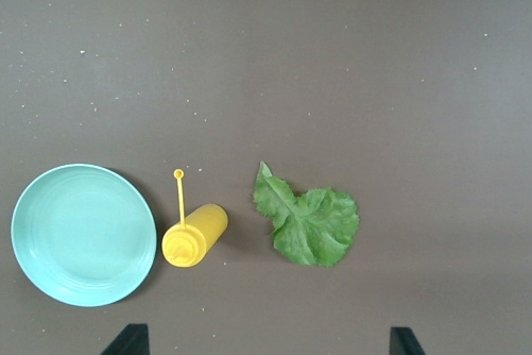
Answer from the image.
The physical width of the mint-green plate comes out to 198 millimeters.
The mint-green plate is at a depth of 572 millimeters.
